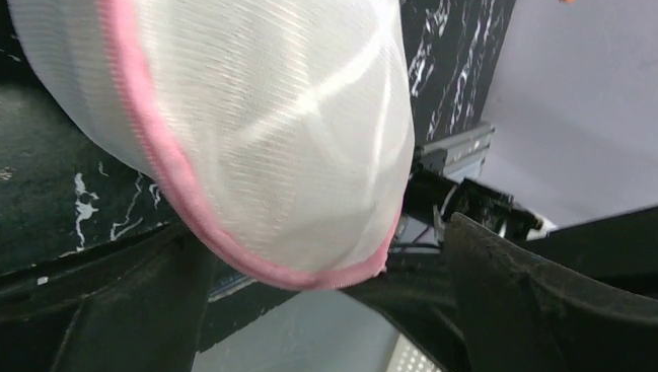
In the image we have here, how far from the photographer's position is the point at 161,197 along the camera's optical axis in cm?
26.3

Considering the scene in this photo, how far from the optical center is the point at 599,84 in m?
0.606

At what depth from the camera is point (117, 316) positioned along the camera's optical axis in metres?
0.085

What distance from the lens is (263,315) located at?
40.2 cm

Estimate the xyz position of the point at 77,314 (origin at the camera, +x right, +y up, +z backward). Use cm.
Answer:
(-4.1, -2.1, -7.3)

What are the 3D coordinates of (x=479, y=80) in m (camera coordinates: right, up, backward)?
(0.214, 0.150, -0.614)

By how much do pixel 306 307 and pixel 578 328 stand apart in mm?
411

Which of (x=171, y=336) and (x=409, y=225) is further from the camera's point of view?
(x=409, y=225)

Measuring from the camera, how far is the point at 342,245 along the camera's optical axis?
0.140 metres

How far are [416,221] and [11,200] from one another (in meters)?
0.407

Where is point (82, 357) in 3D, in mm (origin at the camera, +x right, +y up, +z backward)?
(-41, -29, -74)

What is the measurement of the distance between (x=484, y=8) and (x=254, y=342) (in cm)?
46.2

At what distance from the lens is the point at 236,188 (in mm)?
103

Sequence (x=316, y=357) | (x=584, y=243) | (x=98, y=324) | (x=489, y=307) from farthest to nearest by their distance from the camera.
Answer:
(x=316, y=357) > (x=584, y=243) > (x=489, y=307) > (x=98, y=324)

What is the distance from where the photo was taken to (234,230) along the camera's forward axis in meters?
0.104

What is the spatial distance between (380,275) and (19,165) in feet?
0.542

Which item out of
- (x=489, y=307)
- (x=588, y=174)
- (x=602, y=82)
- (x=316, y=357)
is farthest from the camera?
(x=588, y=174)

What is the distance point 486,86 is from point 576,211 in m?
0.240

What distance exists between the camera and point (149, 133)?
86mm

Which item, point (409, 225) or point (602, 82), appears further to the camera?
point (602, 82)

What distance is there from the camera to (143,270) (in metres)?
0.097

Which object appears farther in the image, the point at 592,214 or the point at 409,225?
the point at 592,214

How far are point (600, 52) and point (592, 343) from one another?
2.174 ft
